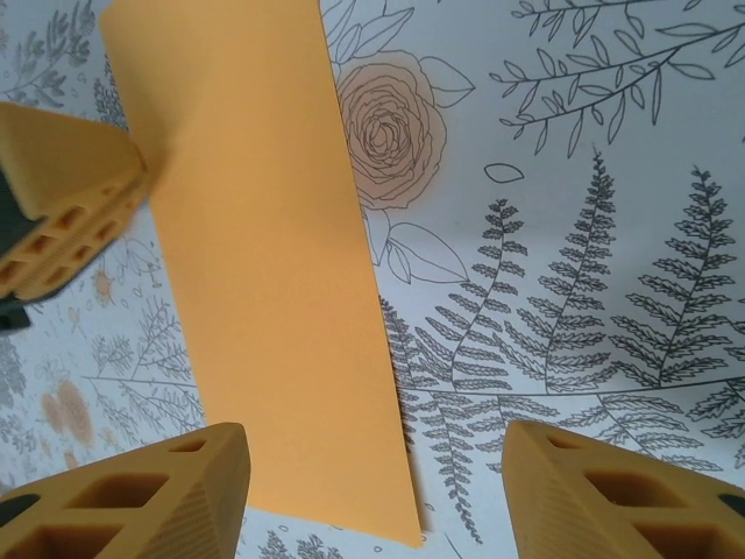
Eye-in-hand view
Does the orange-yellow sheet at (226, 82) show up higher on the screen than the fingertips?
Yes.
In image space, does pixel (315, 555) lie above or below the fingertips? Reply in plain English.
Pixel (315, 555) appears below the fingertips in the image.
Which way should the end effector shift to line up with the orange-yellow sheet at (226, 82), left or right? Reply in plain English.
The answer is left.
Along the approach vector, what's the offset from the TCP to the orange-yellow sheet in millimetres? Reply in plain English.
The orange-yellow sheet: 94 mm.
